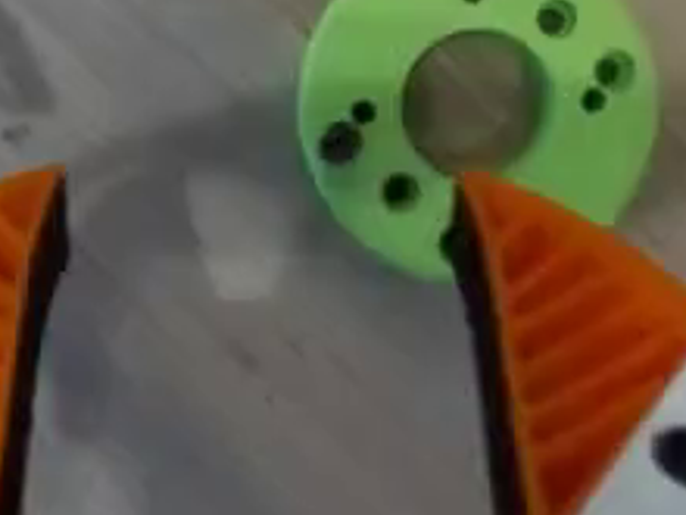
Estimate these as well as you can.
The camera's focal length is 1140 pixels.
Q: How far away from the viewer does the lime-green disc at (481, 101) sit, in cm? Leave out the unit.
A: 30.3
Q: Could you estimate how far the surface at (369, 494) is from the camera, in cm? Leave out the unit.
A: 31.5
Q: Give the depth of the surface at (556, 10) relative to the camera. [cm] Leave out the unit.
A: 29.1
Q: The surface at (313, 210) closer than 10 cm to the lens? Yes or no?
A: no
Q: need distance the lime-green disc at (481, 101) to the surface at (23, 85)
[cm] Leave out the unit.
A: 12.2
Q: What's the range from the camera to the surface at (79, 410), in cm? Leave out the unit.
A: 30.9
